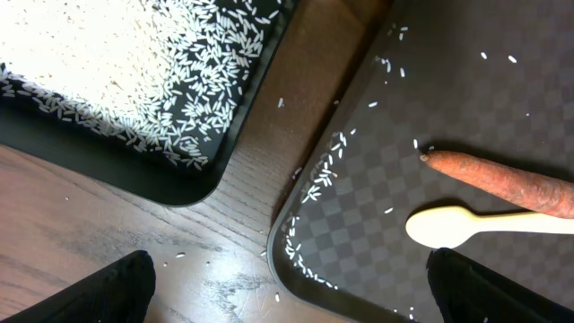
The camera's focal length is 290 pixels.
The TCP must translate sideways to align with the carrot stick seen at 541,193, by 0.183 metres right.
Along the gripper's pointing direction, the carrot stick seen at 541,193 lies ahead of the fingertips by 0.108 metres.
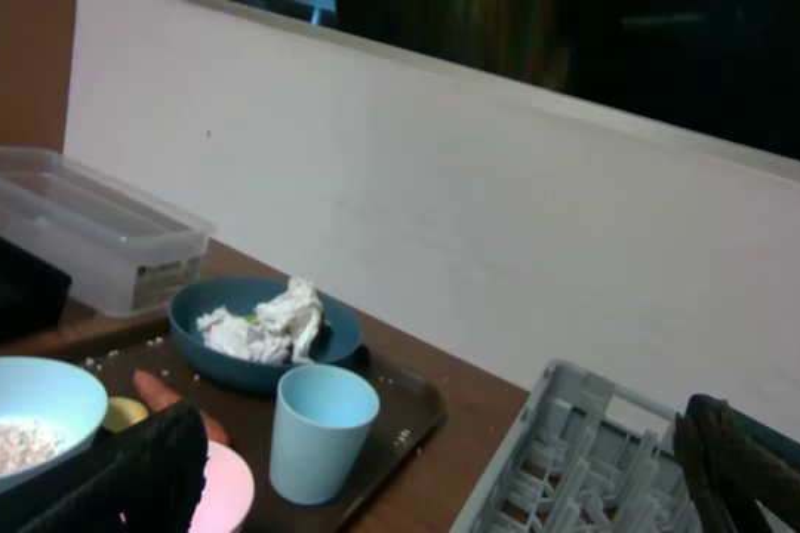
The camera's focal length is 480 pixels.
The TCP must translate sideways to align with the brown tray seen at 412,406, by 0.023 metres left.
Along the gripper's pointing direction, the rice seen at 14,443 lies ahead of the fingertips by 0.165 metres.
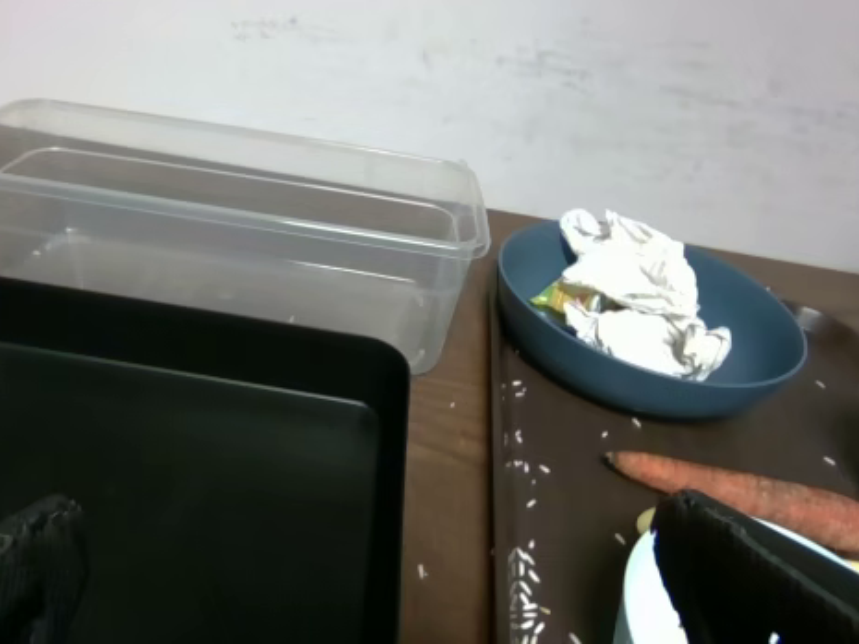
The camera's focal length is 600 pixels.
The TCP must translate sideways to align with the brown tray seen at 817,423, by 0.293 metres right.
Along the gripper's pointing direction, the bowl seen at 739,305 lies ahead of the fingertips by 0.318 metres.
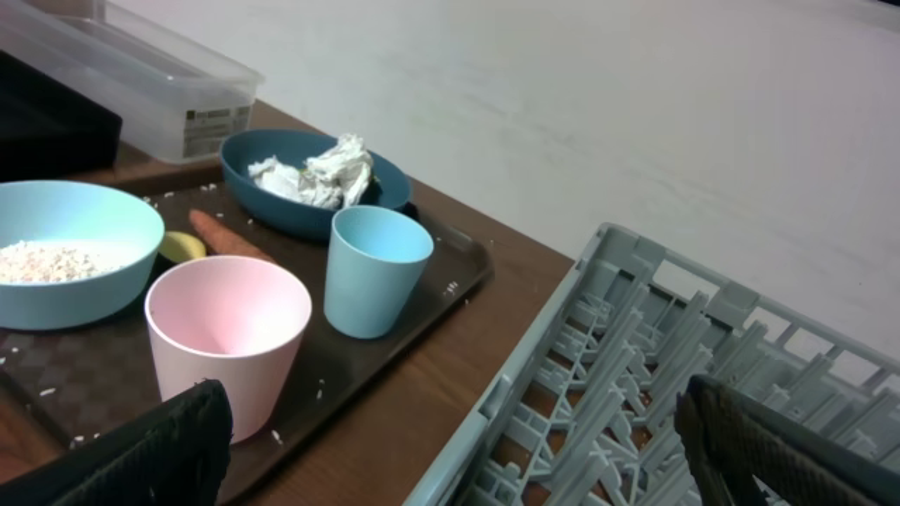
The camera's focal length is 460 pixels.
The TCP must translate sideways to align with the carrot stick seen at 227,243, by 0.178 metres left.
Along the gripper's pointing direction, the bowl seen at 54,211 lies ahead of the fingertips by 0.229 metres.
